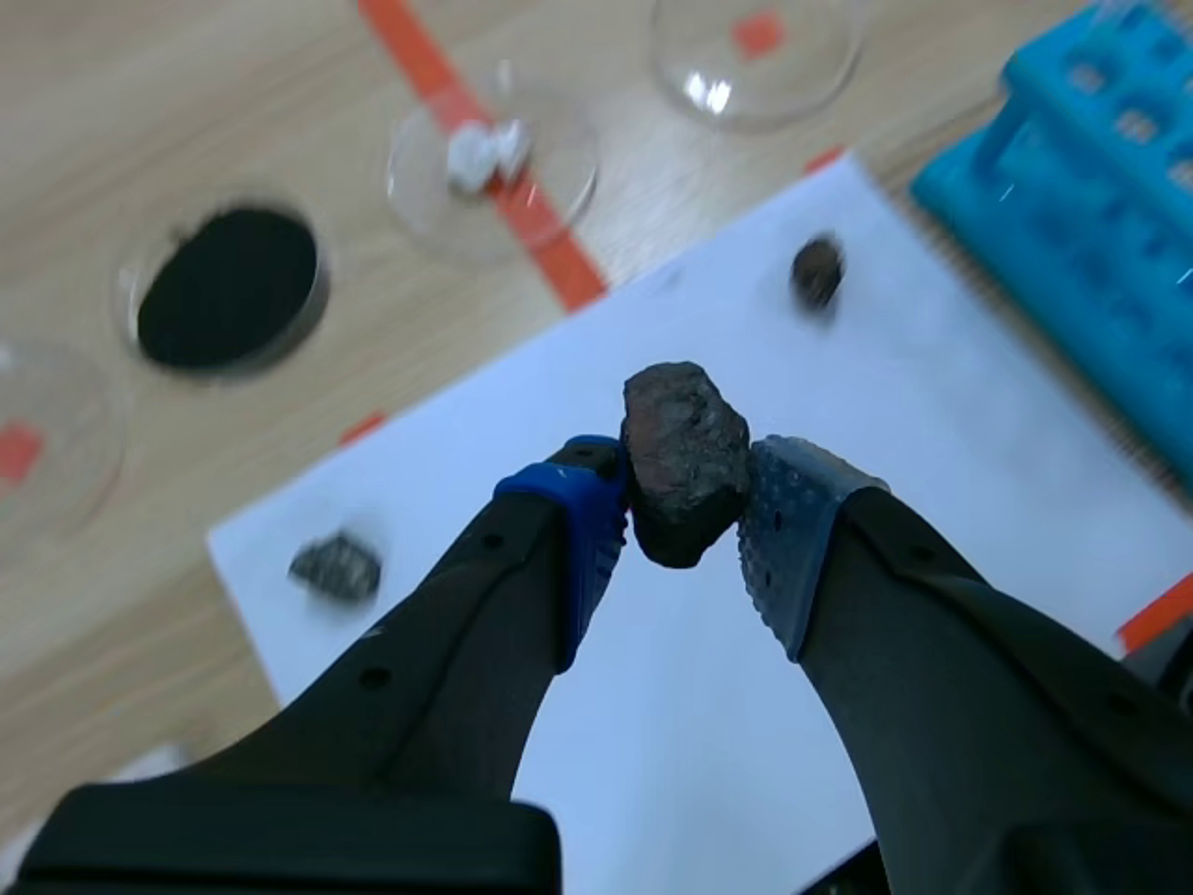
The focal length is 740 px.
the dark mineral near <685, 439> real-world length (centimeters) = 3.6
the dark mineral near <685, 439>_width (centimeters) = 2.2
